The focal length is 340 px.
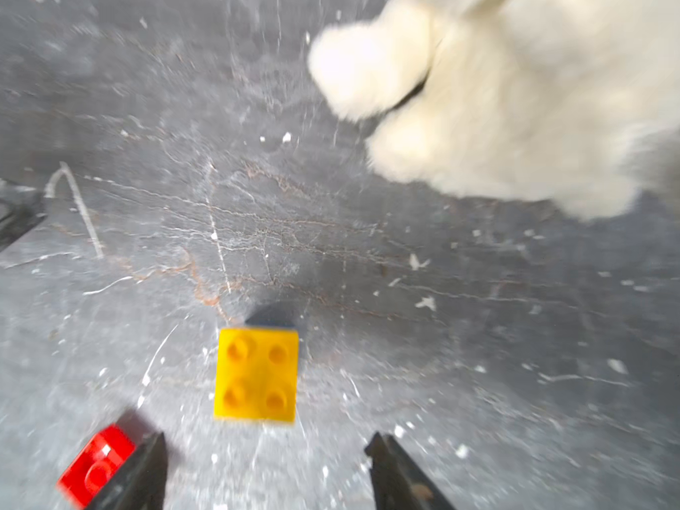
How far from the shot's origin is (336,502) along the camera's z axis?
19.6cm

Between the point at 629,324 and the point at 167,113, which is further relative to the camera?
the point at 629,324

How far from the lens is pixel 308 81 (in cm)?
23.0

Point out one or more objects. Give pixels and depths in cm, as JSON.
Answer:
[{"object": "red brick", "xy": [95, 465], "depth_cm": 15.8}, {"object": "yellow brick", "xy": [257, 376], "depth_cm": 12.6}]

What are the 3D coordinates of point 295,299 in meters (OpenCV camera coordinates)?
(-0.030, 0.026, 0.209)

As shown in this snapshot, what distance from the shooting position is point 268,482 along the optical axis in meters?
0.191

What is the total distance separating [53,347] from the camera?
180 millimetres

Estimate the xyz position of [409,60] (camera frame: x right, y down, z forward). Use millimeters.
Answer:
(33, -93, 183)

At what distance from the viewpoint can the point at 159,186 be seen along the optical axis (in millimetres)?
205

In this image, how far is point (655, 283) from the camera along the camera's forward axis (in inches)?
9.66

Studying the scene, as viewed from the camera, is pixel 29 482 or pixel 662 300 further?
pixel 662 300

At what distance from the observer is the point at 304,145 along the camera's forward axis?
0.224 meters

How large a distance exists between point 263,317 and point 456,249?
12.8cm

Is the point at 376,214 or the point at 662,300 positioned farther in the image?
the point at 662,300

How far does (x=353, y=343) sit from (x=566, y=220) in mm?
152

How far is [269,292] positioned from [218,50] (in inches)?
6.38

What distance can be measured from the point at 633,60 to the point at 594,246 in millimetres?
146

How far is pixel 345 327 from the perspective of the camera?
21.1cm
